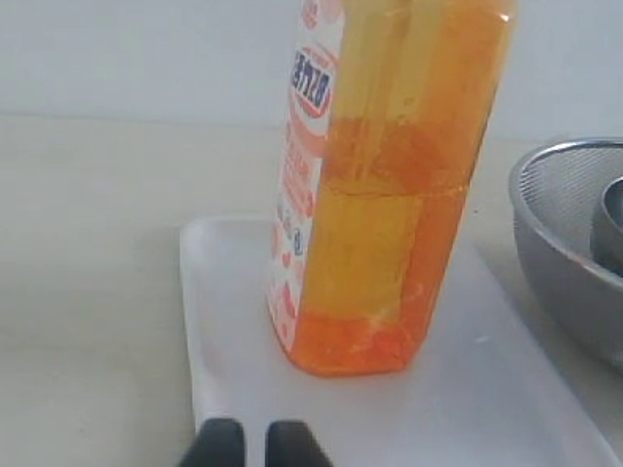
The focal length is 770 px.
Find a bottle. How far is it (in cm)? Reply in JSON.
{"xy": [388, 172], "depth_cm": 34.3}
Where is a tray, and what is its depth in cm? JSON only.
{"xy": [475, 444], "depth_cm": 37.7}
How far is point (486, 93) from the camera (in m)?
0.33
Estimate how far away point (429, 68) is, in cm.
31.9
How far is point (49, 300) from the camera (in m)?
0.44
